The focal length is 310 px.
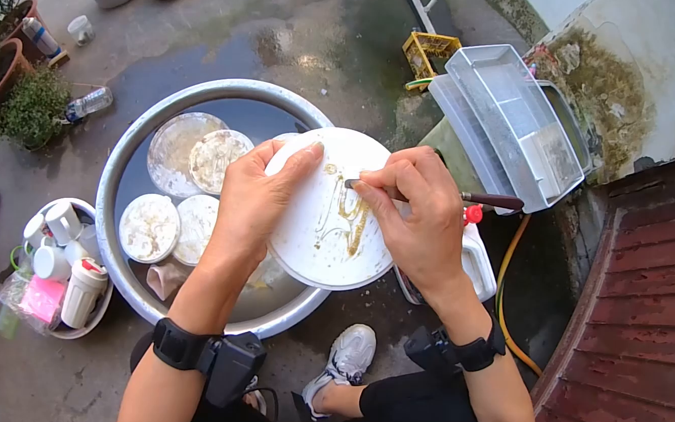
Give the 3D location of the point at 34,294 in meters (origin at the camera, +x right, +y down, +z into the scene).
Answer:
(-0.673, 0.162, 0.424)

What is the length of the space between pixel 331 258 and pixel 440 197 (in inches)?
4.23

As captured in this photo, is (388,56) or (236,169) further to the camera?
(388,56)

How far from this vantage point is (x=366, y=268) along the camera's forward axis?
280 millimetres

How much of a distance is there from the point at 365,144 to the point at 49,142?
994 mm

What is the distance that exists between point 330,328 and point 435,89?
1.863 ft

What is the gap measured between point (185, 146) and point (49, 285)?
1.538ft

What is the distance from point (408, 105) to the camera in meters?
0.886

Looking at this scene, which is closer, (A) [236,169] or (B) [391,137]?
(A) [236,169]

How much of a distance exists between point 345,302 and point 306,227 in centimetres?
49.5

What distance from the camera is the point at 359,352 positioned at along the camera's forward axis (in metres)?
0.643

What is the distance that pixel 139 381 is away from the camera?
193 mm

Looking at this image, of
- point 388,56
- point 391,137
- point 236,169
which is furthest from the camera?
point 388,56

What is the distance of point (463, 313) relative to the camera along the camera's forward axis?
0.252 meters

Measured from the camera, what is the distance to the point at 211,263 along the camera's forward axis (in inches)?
8.40

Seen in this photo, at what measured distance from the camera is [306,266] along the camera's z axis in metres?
0.266

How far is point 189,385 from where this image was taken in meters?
0.213

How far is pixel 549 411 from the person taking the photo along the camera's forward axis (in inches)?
19.25

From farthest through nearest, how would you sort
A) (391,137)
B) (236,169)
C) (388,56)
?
(388,56) > (391,137) > (236,169)

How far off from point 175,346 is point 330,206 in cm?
17.7

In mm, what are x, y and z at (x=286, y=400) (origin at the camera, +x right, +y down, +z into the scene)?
(-117, 458, 646)

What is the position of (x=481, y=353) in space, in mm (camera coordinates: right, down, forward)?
(139, 128, 248)
